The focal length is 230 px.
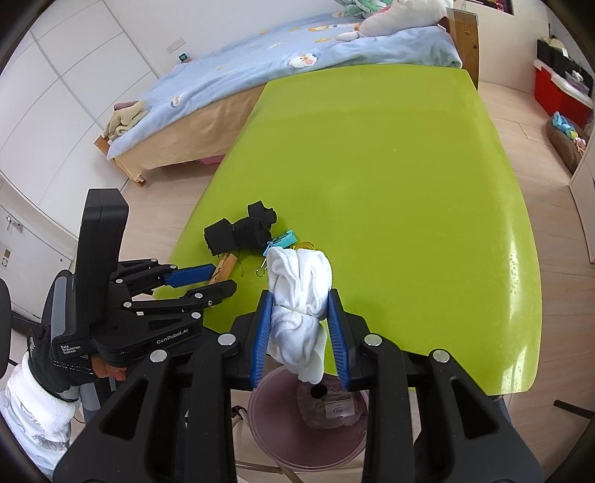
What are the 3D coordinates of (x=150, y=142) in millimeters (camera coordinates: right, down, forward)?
(-731, -490, 885)

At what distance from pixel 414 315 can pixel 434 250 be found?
0.061 m

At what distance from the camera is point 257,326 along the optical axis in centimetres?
8.8

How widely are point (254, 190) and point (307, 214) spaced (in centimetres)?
9.1

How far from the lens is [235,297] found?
0.220 meters

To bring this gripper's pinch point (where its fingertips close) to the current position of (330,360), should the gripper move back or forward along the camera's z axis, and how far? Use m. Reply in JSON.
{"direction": "forward", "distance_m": 0.033}

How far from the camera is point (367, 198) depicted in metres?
0.226

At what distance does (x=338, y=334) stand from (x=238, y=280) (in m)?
0.164

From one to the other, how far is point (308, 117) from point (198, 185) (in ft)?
2.992

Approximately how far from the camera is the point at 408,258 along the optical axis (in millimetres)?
182

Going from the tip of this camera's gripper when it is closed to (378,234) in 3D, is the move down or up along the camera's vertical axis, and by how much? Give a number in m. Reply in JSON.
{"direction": "up", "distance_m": 0.042}

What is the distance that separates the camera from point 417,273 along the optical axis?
6.83 inches

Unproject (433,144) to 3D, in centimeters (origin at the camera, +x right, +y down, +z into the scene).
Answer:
(17.0, -12.2, 23.3)

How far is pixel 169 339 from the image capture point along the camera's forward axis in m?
0.123

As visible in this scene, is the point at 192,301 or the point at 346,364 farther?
the point at 192,301

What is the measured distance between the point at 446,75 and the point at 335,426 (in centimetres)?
79.3

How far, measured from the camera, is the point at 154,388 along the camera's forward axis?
0.161 feet

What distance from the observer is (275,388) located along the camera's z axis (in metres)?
0.370

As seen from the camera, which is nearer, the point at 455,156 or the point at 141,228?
the point at 455,156

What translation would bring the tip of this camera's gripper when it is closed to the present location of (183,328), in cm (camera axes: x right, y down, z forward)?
(-7.8, 2.3, 0.4)

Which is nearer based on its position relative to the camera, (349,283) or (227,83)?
(349,283)

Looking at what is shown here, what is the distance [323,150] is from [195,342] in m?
0.262

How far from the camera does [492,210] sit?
171 millimetres

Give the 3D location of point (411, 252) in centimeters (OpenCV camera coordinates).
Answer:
(10.0, 1.1, 18.4)

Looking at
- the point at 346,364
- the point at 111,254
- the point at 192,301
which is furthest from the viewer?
the point at 192,301

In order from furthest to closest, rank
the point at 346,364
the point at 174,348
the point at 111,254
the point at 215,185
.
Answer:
the point at 215,185, the point at 174,348, the point at 111,254, the point at 346,364

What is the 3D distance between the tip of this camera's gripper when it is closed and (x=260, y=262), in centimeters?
10.9
